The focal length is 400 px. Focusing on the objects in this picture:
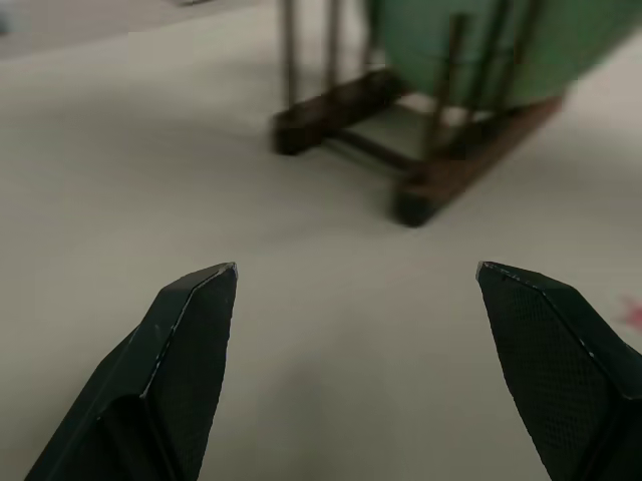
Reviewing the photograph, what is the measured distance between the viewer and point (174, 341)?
66 mm

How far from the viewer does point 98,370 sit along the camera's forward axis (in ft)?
0.20

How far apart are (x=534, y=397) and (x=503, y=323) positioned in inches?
0.72

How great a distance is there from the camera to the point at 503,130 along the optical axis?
9.84 inches

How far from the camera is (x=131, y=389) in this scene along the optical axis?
0.06 meters

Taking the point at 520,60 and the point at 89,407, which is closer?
the point at 89,407

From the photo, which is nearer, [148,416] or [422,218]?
[148,416]

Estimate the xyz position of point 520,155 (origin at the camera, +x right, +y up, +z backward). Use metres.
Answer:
(0.133, 0.058, -0.264)

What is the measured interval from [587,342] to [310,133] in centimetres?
21.5

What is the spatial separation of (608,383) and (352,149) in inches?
8.63

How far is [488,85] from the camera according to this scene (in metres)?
0.23

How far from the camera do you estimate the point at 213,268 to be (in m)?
0.09

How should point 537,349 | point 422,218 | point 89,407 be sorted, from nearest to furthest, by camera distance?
point 89,407 → point 537,349 → point 422,218

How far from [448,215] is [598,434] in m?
0.16

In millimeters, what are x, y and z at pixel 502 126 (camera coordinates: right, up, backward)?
(116, 75, -253)

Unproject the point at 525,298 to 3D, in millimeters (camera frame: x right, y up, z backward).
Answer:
(42, -12, -82)

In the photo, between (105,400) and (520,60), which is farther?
(520,60)

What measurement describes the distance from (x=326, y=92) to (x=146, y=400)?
0.833 feet

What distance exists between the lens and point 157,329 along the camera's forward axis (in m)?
0.07

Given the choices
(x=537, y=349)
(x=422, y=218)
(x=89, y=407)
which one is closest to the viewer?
(x=89, y=407)

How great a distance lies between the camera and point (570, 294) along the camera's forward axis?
0.07 m

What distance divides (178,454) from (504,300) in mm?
74

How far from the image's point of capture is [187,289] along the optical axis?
0.08 metres
